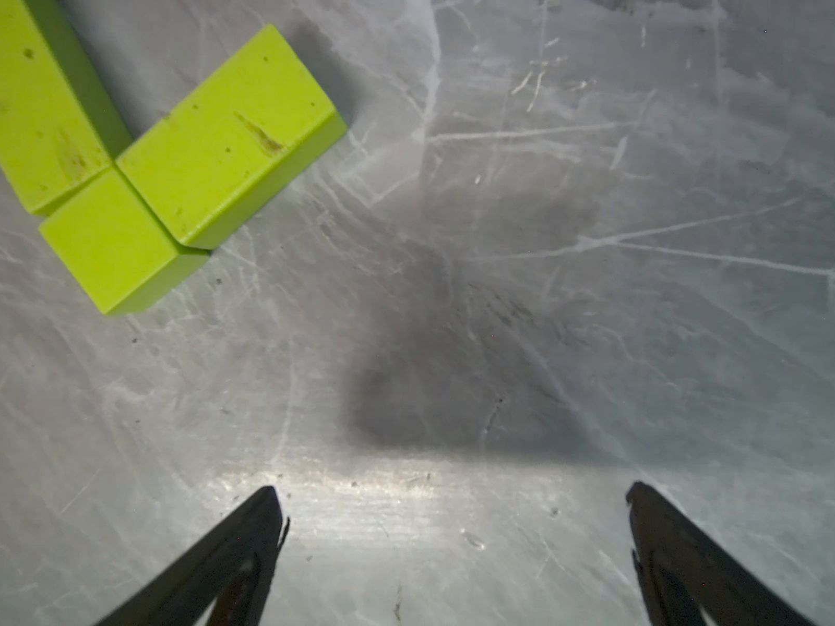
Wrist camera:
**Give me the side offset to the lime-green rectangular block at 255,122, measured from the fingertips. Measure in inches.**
It comes to 2.4 in to the left.

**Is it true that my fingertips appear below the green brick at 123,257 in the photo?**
Yes.

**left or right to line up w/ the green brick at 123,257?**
Left, I think.

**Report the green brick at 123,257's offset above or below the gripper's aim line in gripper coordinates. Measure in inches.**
Move the gripper 2.1 in up.

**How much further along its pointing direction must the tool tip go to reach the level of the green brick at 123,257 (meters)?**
About 0.038 m along the axis.

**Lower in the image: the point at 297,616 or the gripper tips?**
The point at 297,616 is lower in the image.

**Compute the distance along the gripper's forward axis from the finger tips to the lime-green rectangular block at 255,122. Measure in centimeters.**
It's 5.4 cm.

